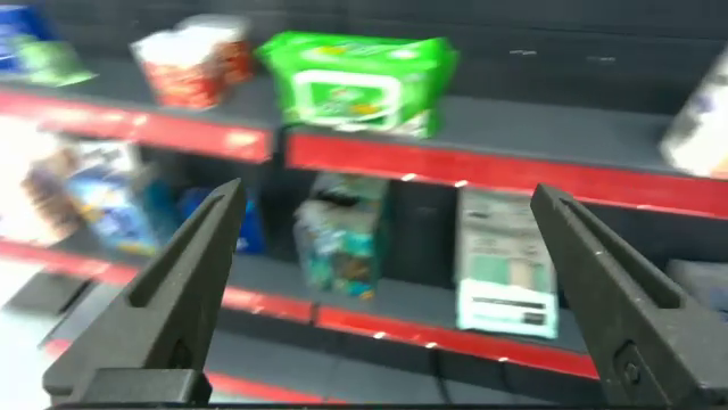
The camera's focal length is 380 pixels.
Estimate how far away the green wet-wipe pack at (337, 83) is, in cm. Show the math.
Real span: about 19.1 cm
Endpoints: (276, 81), (445, 88)
Span in pixels = sqrt((445 - 276)^2 + (88 - 81)^2) = 169 px
Distance from the camera = focal length * real span / span in pixels = 380 * 19.1 / 169 = 42.9 cm
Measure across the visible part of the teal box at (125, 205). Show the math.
Real span: about 16.5 cm
Endpoints: (93, 228), (160, 181)
Span in pixels = sqrt((160 - 93)^2 + (228 - 181)^2) = 82 px
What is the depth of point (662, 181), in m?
0.412
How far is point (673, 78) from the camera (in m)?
0.598
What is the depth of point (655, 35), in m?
0.573
